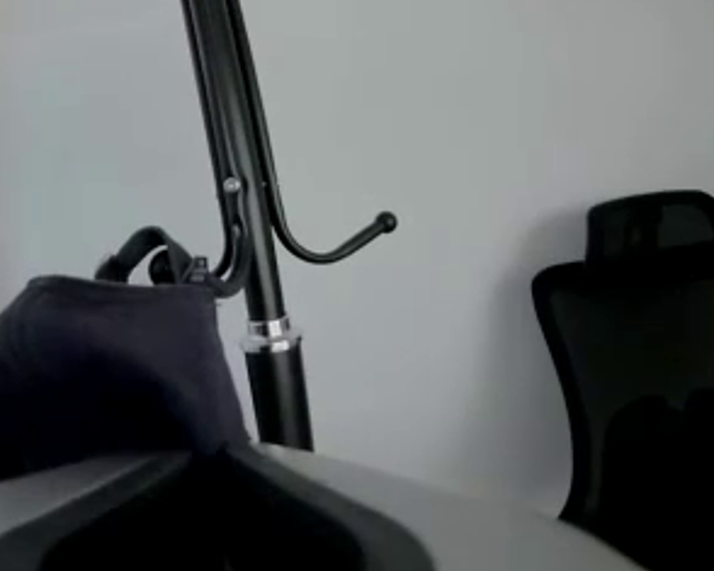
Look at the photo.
| the surface at <93, 112> depth estimate | 86.8 cm |
| the surface at <32, 190> depth estimate | 93.3 cm |
| the surface at <414, 219> depth estimate | 85.5 cm |
| the surface at <367, 198> depth estimate | 85.8 cm |
